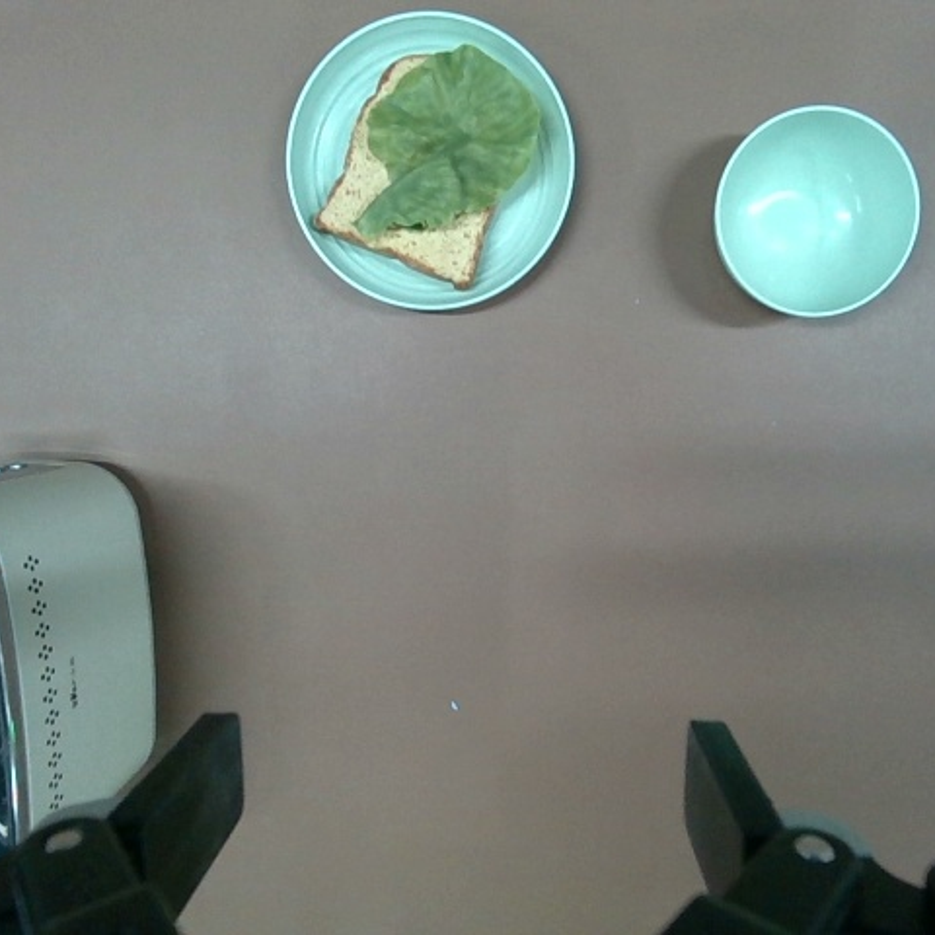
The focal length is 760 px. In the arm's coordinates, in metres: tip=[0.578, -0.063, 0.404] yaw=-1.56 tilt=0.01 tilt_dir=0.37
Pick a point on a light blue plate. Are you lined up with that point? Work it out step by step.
Light blue plate: at (530, 215)
Where the gripper would land: (501, 514)
Error right in the image ≈ 0.026 m
Error up in the image ≈ 0.216 m
Image right, in the arm's axes = (cos(yaw), sin(yaw)) = (cos(-1.56), sin(-1.56)) = (0.011, -1.000)
Image up, in the arm's axes = (-sin(yaw), cos(yaw)) = (1.000, 0.011)
Move = error right · image right + error up · image up = 0.026 · (0.011, -1.000) + 0.216 · (1.000, 0.011) = (0.216, -0.024) m
Goal = tip + move = (0.578, -0.063) + (0.216, -0.024) = (0.794, -0.087) m
Distance to move = √(0.216² + (-0.024)²) = 0.217 m
Lined up (within 0.02 m)? 0.217 ≥ 0.02, so no
